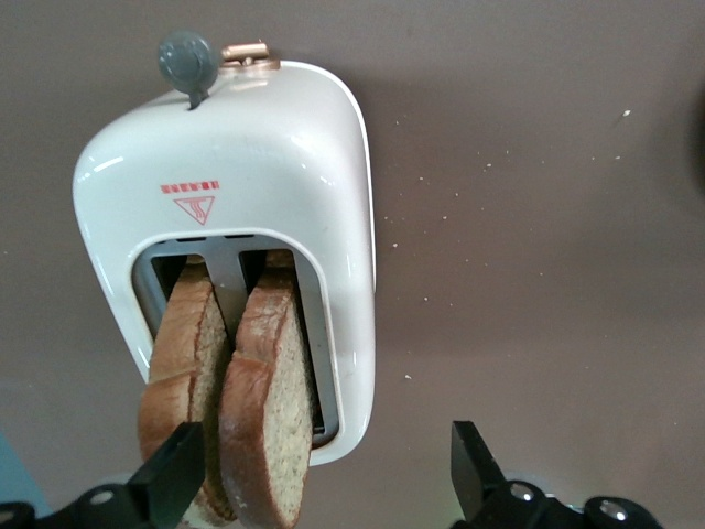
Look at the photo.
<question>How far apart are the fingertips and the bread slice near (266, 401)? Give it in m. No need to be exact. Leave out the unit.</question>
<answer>0.03</answer>
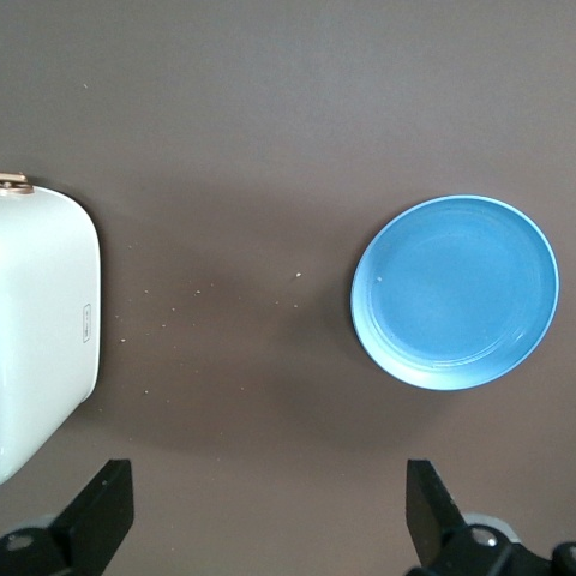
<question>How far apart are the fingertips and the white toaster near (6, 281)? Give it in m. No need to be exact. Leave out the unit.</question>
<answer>0.25</answer>
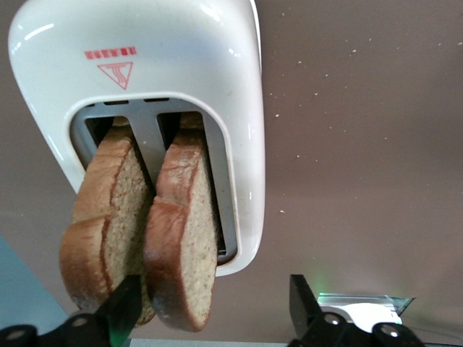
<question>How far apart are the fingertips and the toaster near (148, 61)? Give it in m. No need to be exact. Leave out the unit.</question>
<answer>0.12</answer>
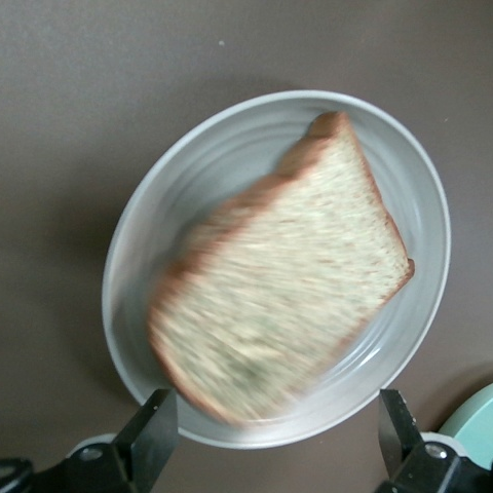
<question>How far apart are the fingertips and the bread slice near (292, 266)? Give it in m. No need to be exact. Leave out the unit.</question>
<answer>0.06</answer>
